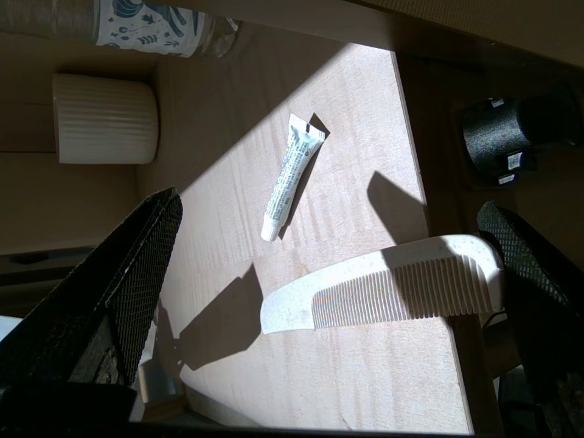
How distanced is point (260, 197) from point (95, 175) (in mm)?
368

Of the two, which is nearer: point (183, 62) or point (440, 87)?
point (440, 87)

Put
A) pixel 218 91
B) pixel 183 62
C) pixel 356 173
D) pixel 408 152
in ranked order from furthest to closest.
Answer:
pixel 183 62
pixel 218 91
pixel 356 173
pixel 408 152

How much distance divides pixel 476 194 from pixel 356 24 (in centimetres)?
8.2

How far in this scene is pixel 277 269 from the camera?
0.232m

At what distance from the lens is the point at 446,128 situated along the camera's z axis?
15.3cm

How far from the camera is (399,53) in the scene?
5.77 inches

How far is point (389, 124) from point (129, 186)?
468 millimetres

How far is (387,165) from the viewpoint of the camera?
0.153 meters

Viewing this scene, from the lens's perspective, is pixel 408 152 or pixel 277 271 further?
pixel 277 271

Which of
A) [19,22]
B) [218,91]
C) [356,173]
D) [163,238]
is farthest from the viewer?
[218,91]

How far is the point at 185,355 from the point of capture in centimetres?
41.3

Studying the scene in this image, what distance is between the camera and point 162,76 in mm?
406

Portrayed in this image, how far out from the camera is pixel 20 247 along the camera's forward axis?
461 millimetres

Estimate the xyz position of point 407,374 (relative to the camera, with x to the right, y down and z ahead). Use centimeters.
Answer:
(4.5, 6.1, 15.2)

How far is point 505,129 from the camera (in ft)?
0.466

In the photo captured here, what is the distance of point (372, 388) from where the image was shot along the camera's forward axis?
0.170m

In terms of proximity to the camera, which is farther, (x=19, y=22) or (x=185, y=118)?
(x=185, y=118)

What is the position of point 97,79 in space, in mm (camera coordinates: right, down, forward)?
(-202, -145, 408)

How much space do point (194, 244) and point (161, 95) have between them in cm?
16.9

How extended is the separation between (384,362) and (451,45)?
12.9cm

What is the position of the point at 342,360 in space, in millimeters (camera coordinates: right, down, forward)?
(24, 67, 186)

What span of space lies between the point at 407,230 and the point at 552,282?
68 millimetres
